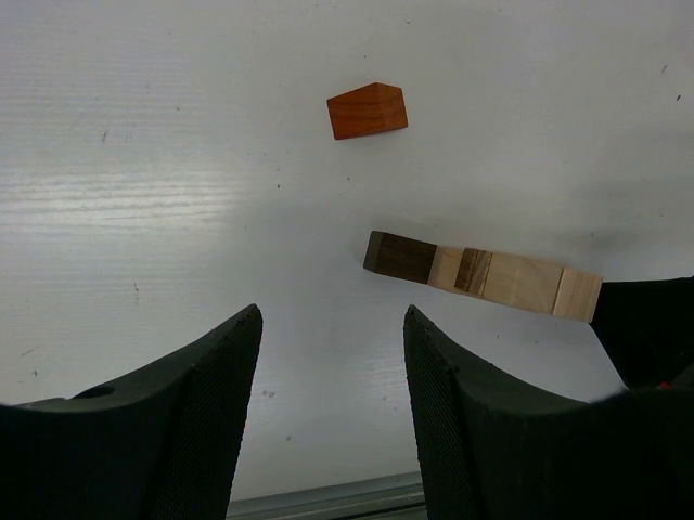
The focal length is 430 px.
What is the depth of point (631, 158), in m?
0.376
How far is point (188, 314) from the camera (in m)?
0.300
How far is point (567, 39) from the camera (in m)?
0.349
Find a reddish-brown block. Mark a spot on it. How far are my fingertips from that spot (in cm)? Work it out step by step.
Where the fingertips would meet: at (329, 311), depth ≈ 14.9 cm
Reddish-brown block: at (372, 108), depth ≈ 29.2 cm
Ahead = object depth − fingertip depth = 29.2 − 14.9 = 14.3 cm
Right of the fingertips ≈ 2.4 cm
Down from the fingertips ≈ -12.3 cm
Total distance = √(ahead² + right² + down²) = √(14.3² + 2.4² + (-12.3)²) = 19.0 cm
